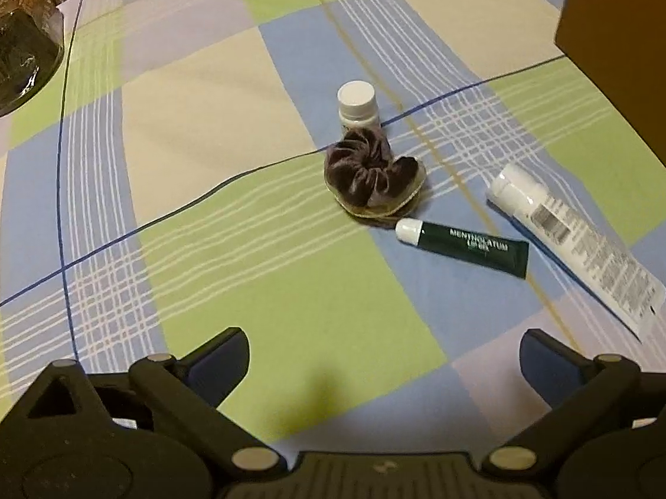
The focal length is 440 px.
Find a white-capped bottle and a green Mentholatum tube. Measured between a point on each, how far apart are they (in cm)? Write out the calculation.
White-capped bottle: pixel (358, 104), depth ≈ 27.4 cm
Green Mentholatum tube: pixel (463, 248), depth ≈ 26.1 cm
Offset across the image ≈ 11.1 cm
Depth offset = 27.4 − 26.1 = 1.3 cm
Distance = √(offset across the image² + depth offset²) = √(11.1² + 1.3²) = 11.2 cm
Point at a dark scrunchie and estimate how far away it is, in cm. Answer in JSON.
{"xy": [373, 176], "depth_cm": 25.7}
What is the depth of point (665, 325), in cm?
24.0
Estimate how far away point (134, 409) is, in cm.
7.8
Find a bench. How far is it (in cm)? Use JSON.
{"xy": [206, 97], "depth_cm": 34.1}
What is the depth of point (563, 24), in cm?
34.3
